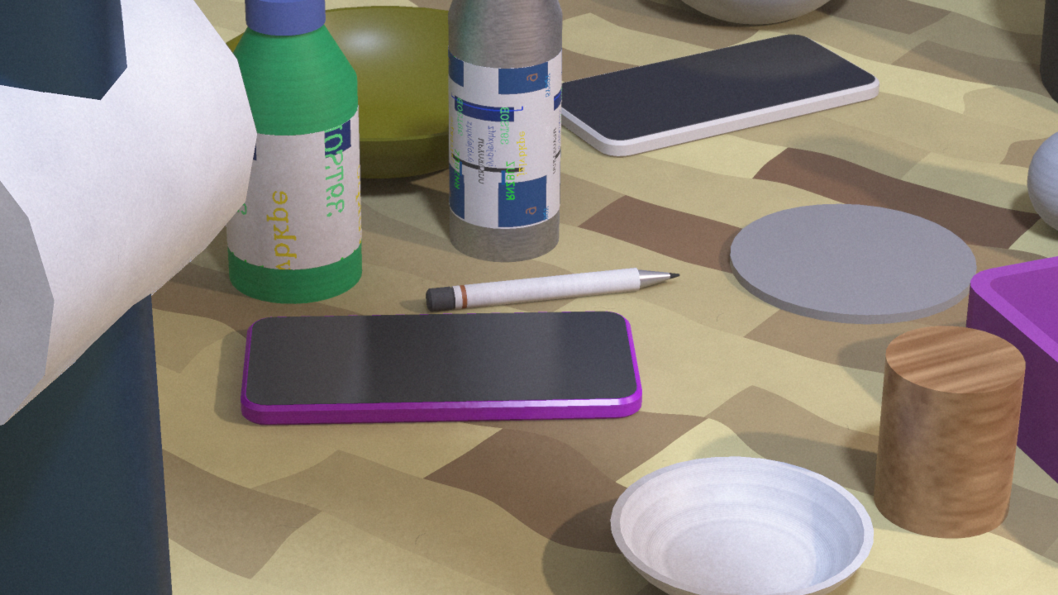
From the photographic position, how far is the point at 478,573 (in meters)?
0.814

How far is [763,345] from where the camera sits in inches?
37.43

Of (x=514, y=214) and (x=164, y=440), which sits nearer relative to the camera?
(x=164, y=440)

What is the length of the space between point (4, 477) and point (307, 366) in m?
0.307

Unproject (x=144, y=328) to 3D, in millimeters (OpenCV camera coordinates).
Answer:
(-96, 8, 628)

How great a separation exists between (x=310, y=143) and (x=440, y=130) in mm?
172

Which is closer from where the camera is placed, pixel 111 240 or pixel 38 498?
pixel 111 240

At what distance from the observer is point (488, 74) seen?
3.190 ft

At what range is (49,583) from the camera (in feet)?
2.065

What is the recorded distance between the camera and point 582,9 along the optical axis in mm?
1254

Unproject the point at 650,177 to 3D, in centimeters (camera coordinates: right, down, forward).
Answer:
(5.2, -5.2, 108.1)

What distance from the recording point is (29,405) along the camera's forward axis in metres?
0.605

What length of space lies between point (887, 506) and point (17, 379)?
362 millimetres

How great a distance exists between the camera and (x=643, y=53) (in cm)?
120.4

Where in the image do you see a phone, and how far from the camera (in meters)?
(440, 368), 0.916 meters

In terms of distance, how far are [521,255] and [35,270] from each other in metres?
0.465

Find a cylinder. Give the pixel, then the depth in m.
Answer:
(948,431), 0.816 m

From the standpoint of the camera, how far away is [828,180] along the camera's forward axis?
1080 millimetres
